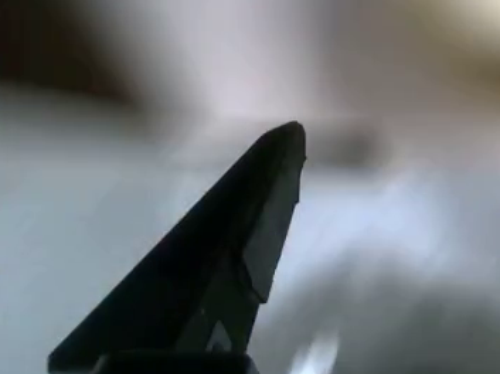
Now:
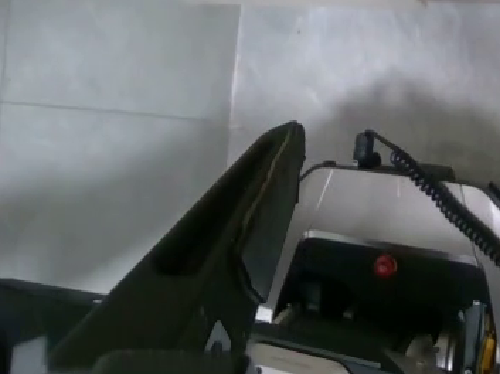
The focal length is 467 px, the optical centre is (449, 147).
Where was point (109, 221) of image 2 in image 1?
out of view
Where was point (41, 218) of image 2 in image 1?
out of view
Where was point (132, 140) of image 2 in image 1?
out of view
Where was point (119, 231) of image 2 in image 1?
out of view
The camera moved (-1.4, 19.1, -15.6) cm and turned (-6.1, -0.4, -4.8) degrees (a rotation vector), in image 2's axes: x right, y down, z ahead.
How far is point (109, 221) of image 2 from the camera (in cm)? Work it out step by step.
In image 1: out of view, so can't triangulate
Depth by eye ~ 73.2 cm
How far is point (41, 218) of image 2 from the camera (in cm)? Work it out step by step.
In image 1: out of view, so can't triangulate
Depth by eye ~ 63.7 cm
